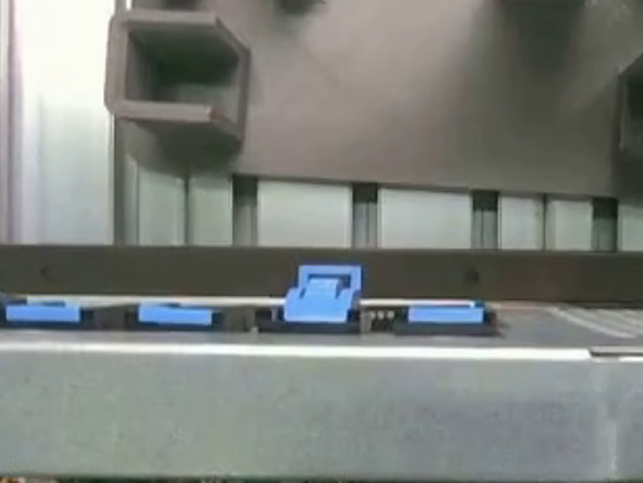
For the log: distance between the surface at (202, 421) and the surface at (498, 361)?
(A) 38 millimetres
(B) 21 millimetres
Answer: (A) 38 millimetres
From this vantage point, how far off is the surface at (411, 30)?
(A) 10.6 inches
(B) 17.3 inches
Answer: (A) 10.6 inches
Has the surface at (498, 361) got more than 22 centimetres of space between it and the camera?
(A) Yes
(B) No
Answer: (B) No
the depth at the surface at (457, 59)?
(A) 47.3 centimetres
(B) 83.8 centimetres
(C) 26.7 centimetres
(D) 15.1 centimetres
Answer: (C) 26.7 centimetres
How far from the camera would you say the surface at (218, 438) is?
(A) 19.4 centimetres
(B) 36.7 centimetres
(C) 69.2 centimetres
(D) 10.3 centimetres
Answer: (D) 10.3 centimetres
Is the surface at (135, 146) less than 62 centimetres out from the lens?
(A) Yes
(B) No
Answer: (A) Yes
